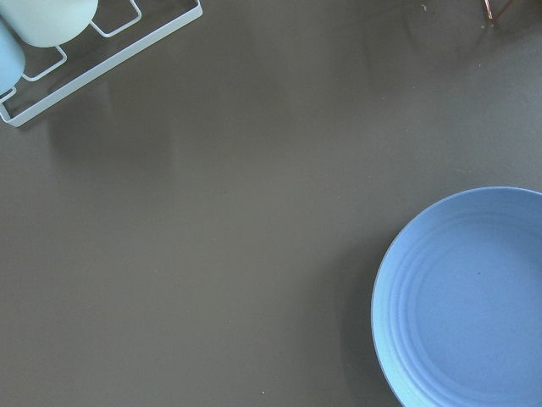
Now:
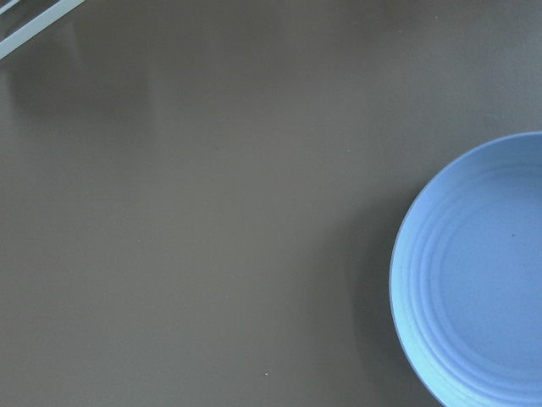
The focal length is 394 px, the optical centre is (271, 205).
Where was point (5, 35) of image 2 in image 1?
[47, 92]
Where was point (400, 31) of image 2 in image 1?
[383, 98]
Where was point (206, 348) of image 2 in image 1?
[210, 367]
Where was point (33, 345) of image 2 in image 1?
[56, 361]
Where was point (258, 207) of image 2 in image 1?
[260, 243]
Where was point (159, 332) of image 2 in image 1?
[169, 352]
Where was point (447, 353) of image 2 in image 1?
[422, 376]
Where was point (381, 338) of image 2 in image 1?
[365, 362]
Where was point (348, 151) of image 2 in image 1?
[338, 197]
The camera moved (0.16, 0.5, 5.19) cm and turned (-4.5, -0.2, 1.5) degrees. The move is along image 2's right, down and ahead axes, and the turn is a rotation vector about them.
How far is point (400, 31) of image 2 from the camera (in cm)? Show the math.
In image 1: (383, 98)
Lens distortion: small
With the camera's turn undone = (383, 98) rotated by (4.5, 0.2, -1.5) degrees = (384, 61)
Shift in y = 61 - 31 = 30 px
Pixels from centre = 61 - 205 = -144 px
Depth = (focal length * move down - pixels from centre * move ahead) / shift = (394 * 0.5 - (-144) * 5.19) / 30 = (197 - (-747.36)) / 30 = 944.36 / 30 = 31.5 cm
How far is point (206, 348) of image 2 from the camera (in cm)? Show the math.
In image 1: (210, 367)
Lens distortion: small
With the camera's turn undone = (210, 367) rotated by (4.5, 0.2, -1.5) degrees = (217, 333)
Shift in y = 333 - 348 = -15 px
Pixels from centre = 333 - 205 = 128 px
Depth = (focal length * move down - pixels from centre * move ahead) / shift = (394 * 0.5 - 128 * 5.19) / (-15) = (197 - 664.32) / (-15) = -467.32 / (-15) = 31.2 cm
